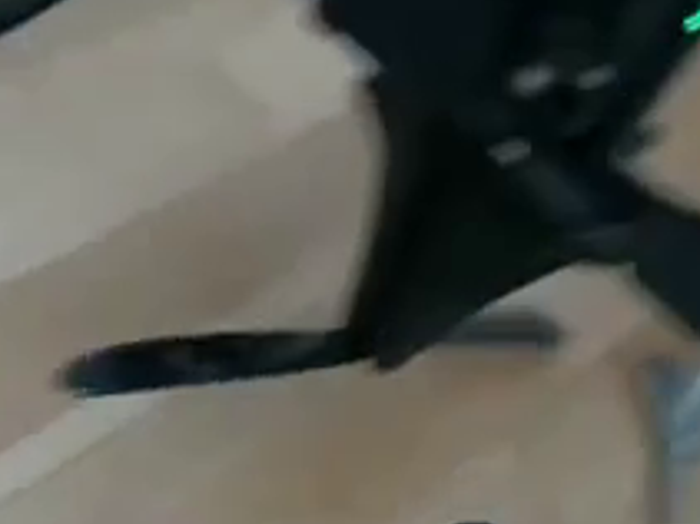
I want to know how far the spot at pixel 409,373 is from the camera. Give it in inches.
around 15 in
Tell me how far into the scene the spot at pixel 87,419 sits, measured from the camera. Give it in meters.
around 0.34 m
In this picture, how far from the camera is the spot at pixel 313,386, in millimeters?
around 371 mm
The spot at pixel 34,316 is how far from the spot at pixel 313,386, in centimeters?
around 9 cm
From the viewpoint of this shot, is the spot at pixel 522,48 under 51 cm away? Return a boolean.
true
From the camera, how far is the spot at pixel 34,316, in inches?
around 14 in
